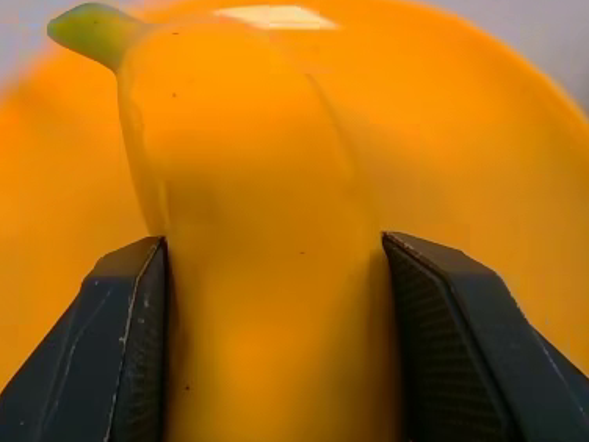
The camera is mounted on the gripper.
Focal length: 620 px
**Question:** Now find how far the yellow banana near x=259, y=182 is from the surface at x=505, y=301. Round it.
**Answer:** It's about 4 centimeters.

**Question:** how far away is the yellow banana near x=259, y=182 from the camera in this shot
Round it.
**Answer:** The depth is 9 centimeters.

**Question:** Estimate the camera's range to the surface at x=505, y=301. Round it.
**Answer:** Approximately 7 centimeters.

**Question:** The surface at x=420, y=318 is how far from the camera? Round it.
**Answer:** The camera is 8 centimeters from the surface at x=420, y=318.

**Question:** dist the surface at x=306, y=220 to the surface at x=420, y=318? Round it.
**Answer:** Best guess: 2 centimeters.

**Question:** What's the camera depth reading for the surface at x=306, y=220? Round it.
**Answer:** 9 centimeters from the camera.

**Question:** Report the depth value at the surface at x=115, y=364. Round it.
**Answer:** Estimated at 6 centimeters.

